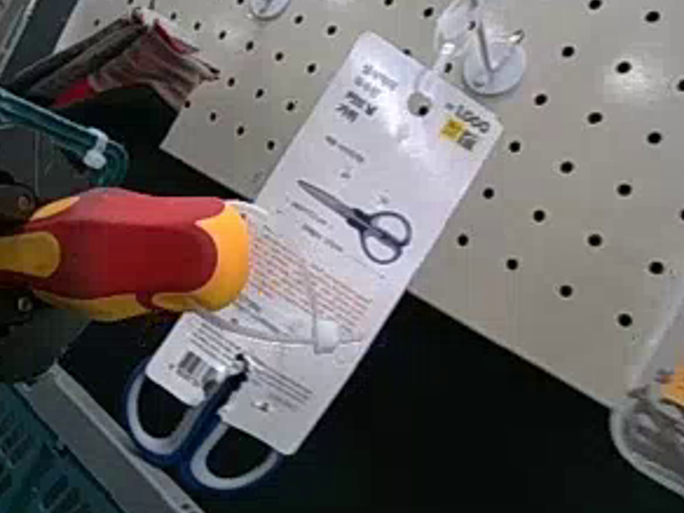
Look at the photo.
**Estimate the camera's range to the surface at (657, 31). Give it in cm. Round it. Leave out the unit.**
27

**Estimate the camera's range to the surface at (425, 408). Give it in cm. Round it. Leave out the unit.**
30

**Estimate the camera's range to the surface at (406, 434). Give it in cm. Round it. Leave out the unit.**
30

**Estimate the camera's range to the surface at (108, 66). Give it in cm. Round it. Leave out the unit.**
27

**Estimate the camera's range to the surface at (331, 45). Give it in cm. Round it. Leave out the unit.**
34

